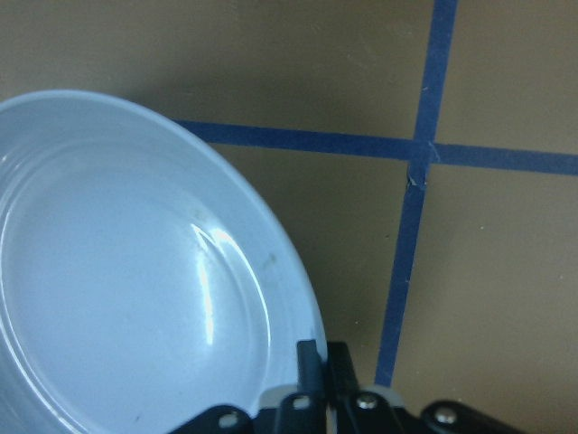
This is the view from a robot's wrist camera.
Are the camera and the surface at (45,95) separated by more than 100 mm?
yes

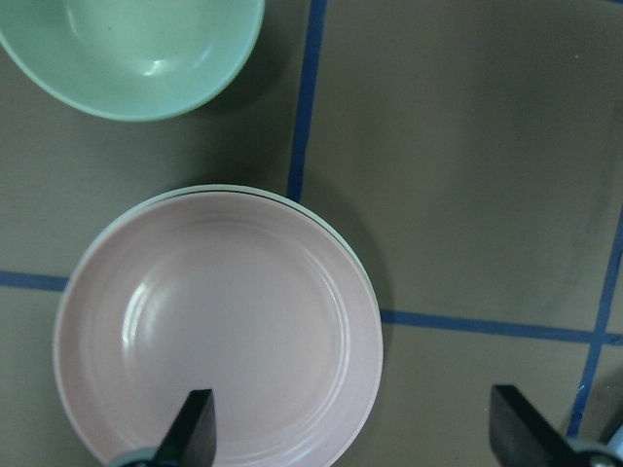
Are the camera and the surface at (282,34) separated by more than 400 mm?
no

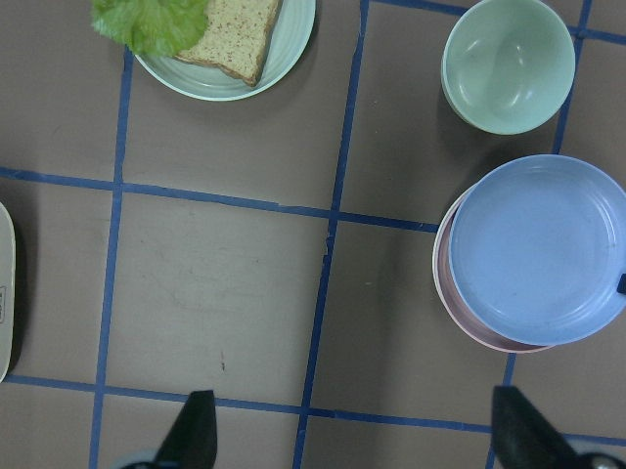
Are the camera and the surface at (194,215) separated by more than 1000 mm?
no

